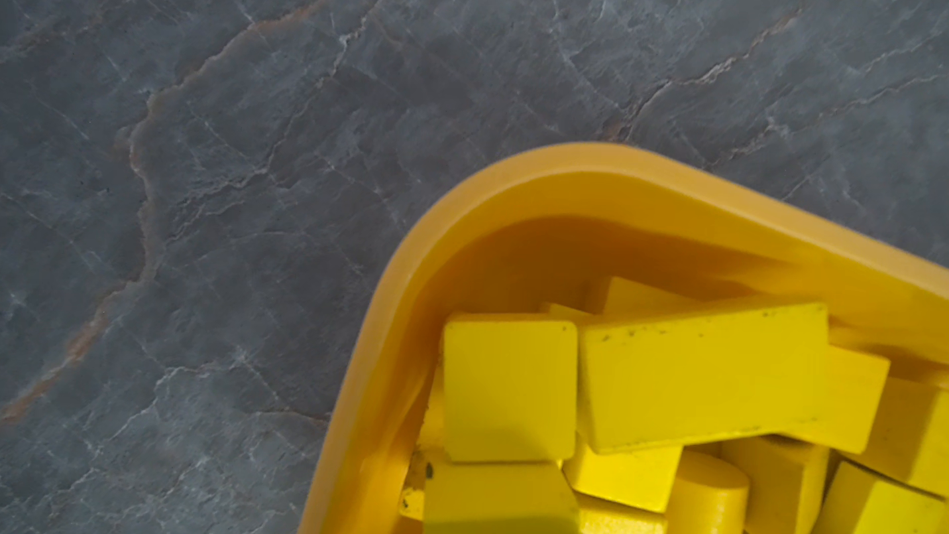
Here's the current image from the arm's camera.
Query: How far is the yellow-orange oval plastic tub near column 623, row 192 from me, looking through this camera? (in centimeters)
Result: about 10.2 cm
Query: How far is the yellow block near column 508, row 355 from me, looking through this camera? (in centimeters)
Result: about 10.4 cm
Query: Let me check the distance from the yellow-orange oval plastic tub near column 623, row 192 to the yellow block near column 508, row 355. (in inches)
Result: about 1.7 in
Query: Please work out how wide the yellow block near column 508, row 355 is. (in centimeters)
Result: about 3.1 cm
